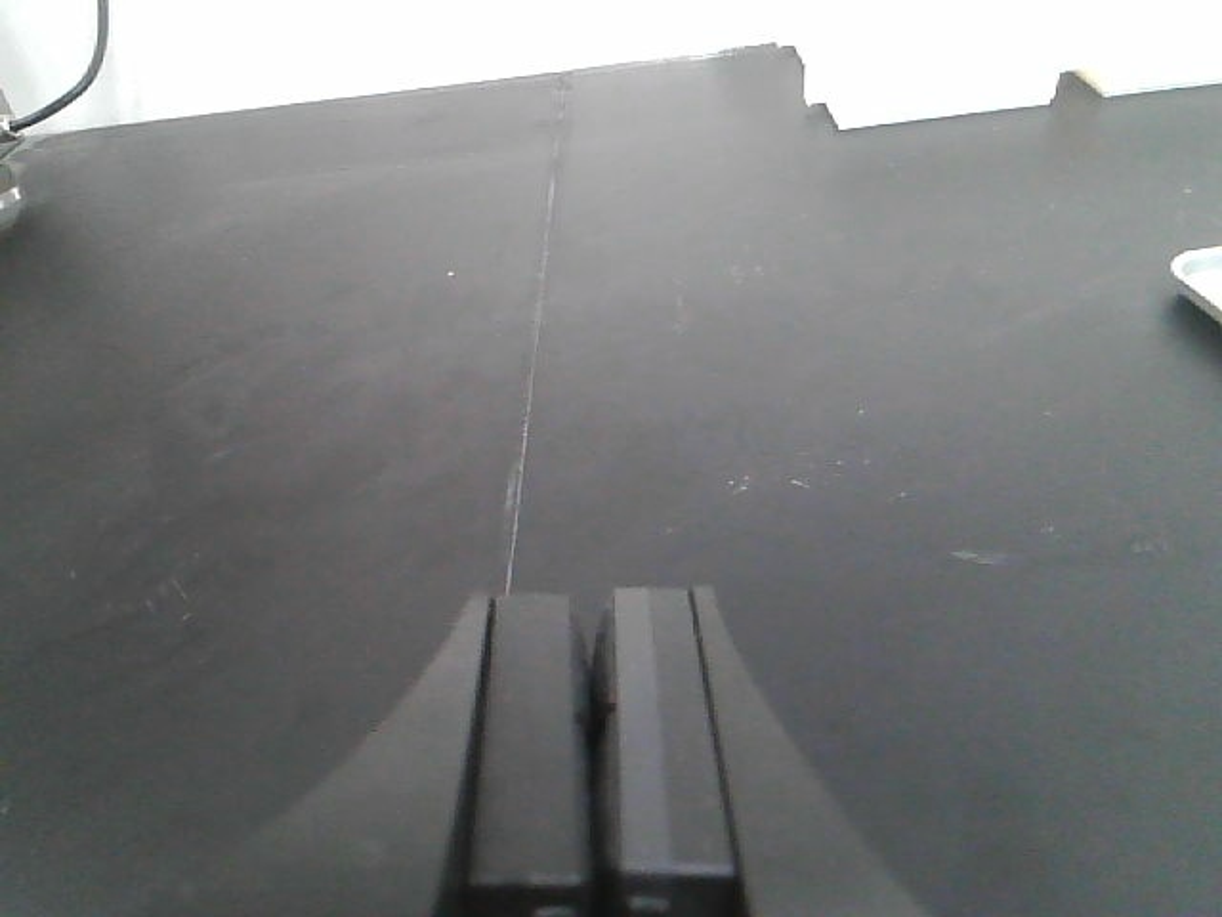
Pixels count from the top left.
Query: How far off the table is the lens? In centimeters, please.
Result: The camera is at 22 centimeters.
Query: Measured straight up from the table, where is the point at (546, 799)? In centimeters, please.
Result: Its height is 15 centimeters.
